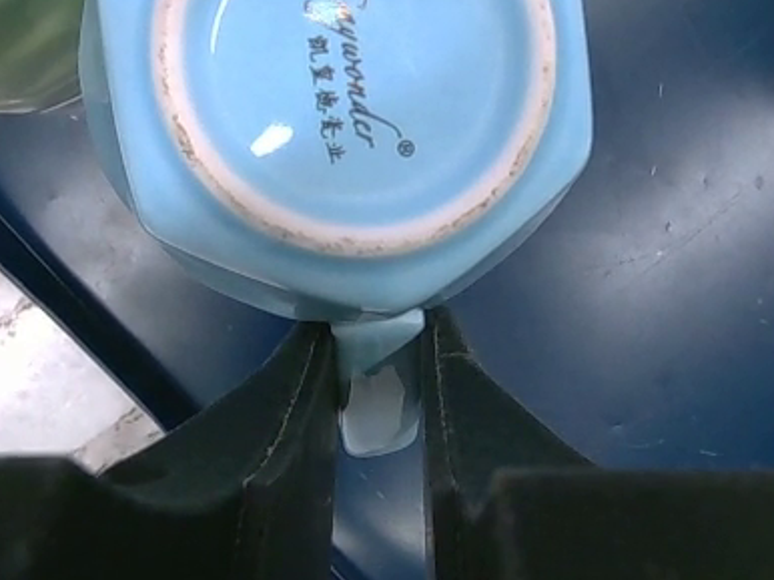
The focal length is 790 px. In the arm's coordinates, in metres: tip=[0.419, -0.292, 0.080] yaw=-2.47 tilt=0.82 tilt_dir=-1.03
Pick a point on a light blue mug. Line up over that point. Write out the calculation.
Light blue mug: pixel (337, 63)
Where the gripper would land: (382, 323)
Gap right in the image ≈ -0.010 m
Gap up in the image ≈ 0.041 m
Image right, in the arm's axes = (cos(yaw), sin(yaw)) = (cos(-2.47), sin(-2.47)) = (-0.783, -0.622)
Image up, in the arm's axes = (-sin(yaw), cos(yaw)) = (0.622, -0.783)
Move = gap right · image right + gap up · image up = -0.010 · (-0.783, -0.622) + 0.041 · (0.622, -0.783) = (0.033, -0.026) m
New position = tip + move = (0.419, -0.292) + (0.033, -0.026) = (0.452, -0.318) m
Length of the move = √(0.033² + (-0.026)²) = 0.042 m
Lined up to begin with (within 0.02 m)? 0.042 ≥ 0.02, so no
